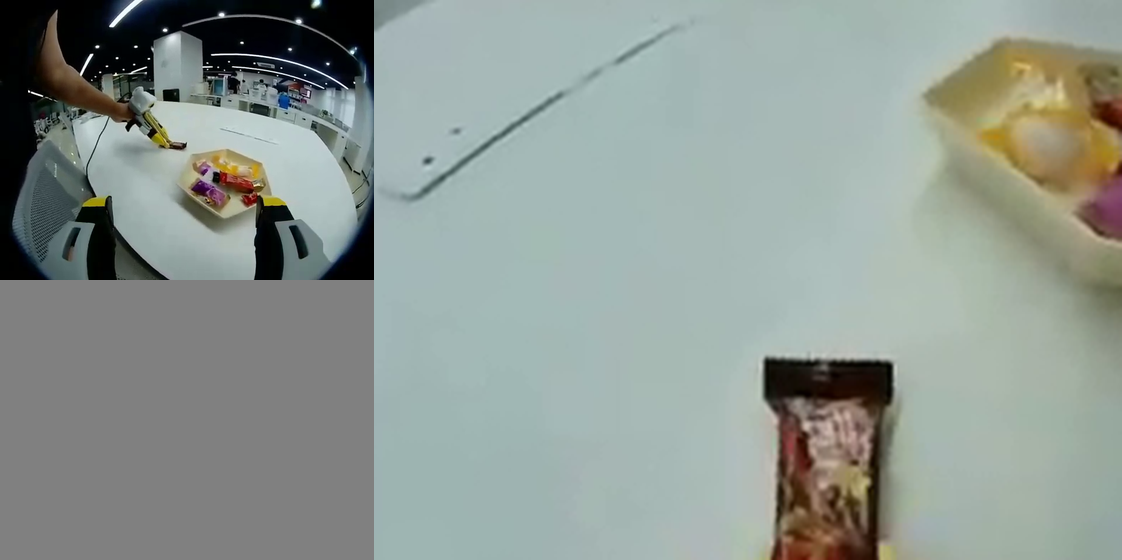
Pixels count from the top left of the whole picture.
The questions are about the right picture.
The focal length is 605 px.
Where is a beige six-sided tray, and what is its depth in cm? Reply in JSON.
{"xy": [997, 69], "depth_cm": 30.2}
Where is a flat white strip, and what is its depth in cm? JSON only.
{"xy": [529, 113], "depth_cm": 33.5}
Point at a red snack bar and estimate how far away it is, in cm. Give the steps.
Location: (832, 513)
Endpoints: (774, 535), (877, 536)
Size in pixels = sqrt((877 - 774)**2 + (536 - 535)**2) = 103 px
Actual size ~ 2.6 cm
Distance from the camera = focal length * actual size / size in pixels = 605 * 2.6 / 103 = 15.3 cm
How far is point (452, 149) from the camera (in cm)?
31.0
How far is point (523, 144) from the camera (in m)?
0.31
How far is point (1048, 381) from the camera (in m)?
0.18
